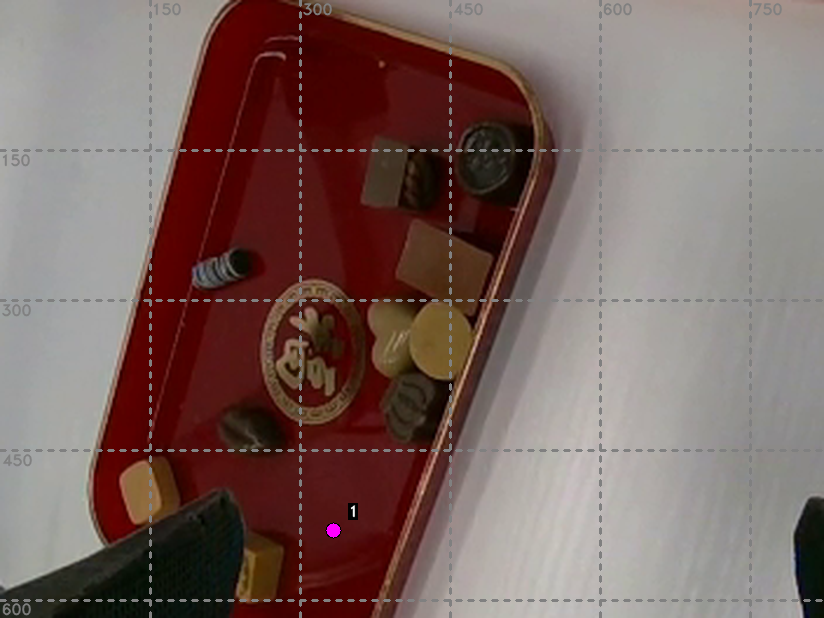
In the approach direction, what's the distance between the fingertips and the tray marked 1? 104 mm
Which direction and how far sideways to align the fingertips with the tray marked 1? 73 mm to the left
